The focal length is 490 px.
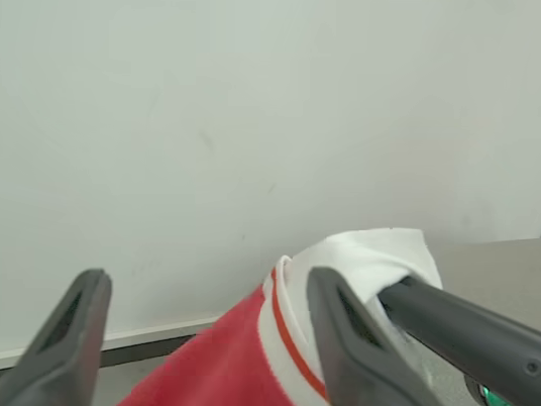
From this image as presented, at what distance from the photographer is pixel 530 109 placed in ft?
4.313

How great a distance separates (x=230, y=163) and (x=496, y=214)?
956 millimetres

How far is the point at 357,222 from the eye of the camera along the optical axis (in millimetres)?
1012

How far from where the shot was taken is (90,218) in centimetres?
69.1

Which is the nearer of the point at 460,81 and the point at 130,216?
the point at 130,216

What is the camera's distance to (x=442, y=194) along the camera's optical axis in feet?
4.101

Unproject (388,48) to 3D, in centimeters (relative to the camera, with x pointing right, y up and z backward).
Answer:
(20.1, 26.6, -91.6)

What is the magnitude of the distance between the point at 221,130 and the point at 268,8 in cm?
18.5

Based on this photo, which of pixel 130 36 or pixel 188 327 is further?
pixel 188 327

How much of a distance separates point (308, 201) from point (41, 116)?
528 millimetres

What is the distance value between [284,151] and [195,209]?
0.612 feet

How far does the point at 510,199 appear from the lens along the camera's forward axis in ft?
4.844

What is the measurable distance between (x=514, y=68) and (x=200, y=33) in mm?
806

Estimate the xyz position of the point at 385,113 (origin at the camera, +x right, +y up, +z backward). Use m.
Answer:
(0.213, 0.167, -0.988)

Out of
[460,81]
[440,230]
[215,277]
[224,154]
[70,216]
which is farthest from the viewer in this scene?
[440,230]

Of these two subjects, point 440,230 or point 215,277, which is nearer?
point 215,277

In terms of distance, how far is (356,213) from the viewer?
3.530 feet

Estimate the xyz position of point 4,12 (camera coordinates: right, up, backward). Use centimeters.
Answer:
(-29.3, 21.3, -52.2)

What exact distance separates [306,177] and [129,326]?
16.52 inches

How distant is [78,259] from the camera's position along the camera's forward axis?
2.313 ft

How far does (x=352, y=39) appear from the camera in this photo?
0.858 m

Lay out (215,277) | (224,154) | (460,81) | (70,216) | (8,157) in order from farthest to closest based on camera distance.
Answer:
(460,81)
(215,277)
(224,154)
(70,216)
(8,157)

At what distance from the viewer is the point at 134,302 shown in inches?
31.84
